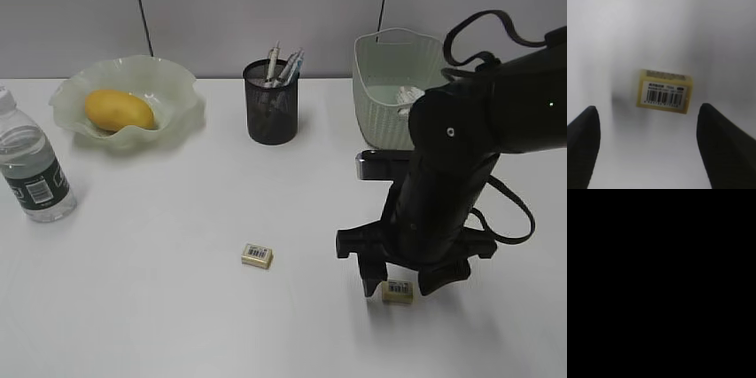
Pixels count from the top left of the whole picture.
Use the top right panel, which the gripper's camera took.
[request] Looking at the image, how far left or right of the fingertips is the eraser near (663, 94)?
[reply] About 0.8 centimeters to the right.
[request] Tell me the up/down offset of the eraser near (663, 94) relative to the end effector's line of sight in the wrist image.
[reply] 1.1 centimeters up in the wrist view.
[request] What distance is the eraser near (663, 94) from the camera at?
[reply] Close to 12.7 centimeters.
